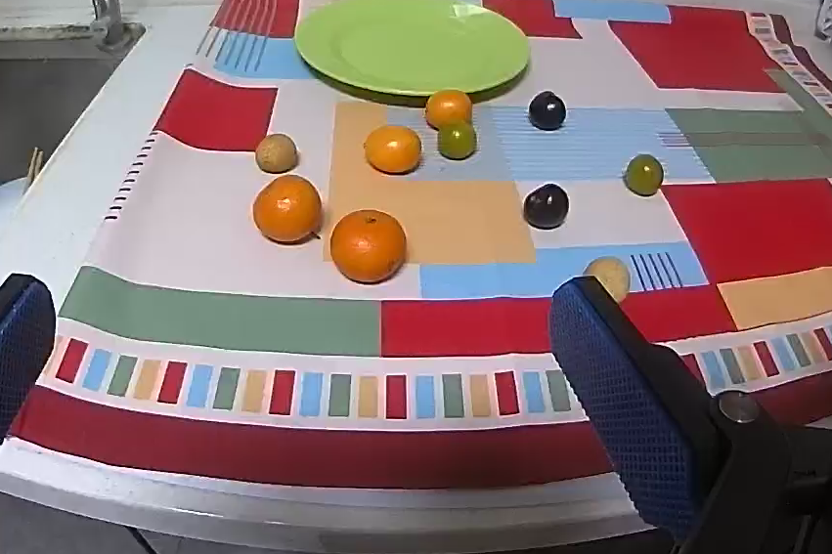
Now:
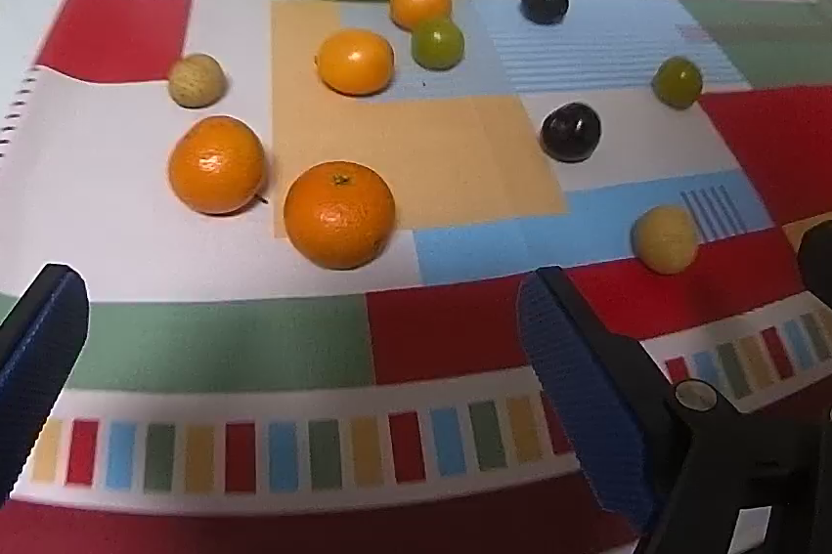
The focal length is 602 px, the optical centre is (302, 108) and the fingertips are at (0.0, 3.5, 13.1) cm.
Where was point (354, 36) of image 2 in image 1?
[394, 130]
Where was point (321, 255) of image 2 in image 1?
[352, 271]
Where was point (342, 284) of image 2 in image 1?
[365, 293]
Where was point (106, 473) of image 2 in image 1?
[187, 396]
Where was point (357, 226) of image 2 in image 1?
[378, 251]
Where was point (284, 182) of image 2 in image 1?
[332, 223]
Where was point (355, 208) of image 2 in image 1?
[378, 239]
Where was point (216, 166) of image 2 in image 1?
[287, 206]
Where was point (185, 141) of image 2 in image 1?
[266, 190]
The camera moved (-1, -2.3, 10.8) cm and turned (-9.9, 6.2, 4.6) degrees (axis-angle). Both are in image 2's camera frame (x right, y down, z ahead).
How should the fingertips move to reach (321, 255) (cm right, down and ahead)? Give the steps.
Same point in image 1: (352, 271)
Lens distortion: small
With the camera's turn undone = (352, 271) rotated by (9.9, -6.2, -4.6) degrees = (294, 161)
Parallax in y = 161 - 255 = -94 px
Pixels from centre = 161 - 108 = 53 px
Depth = (focal length * move down - pixels from centre * move ahead) / parallax = (602 * (-2.3) - 53 * 10.8) / (-94) = (-1384.6 - 572.4) / (-94) = -1957 / (-94) = 20.8 cm
Right of the camera: about 0.7 cm
Down from the camera: about 5.2 cm
Offset = (right, down, depth) - fingertips = (0.7, 5.2, 20.8) - (0.0, 3.5, 13.1) = (0.7, 1.7, 7.7) cm
Between the fingers? no
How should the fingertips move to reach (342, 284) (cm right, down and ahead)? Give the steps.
Same point in image 1: (365, 293)
Lens distortion: small
With the camera's turn undone = (365, 293) rotated by (9.9, -6.2, -4.6) degrees = (308, 180)
Parallax in y = 180 - 284 = -104 px
Pixels from centre = 180 - 108 = 72 px
Depth = (focal length * move down - pixels from centre * move ahead) / parallax = (602 * (-2.3) - 72 * 10.8) / (-104) = (-1384.6 - 777.6) / (-104) = -2162.2 / (-104) = 20.8 cm
Right of the camera: about 1.4 cm
Down from the camera: about 6.3 cm
Offset = (right, down, depth) - fingertips = (1.4, 6.3, 20.8) - (0.0, 3.5, 13.1) = (1.4, 2.8, 7.7) cm
Between the fingers? no
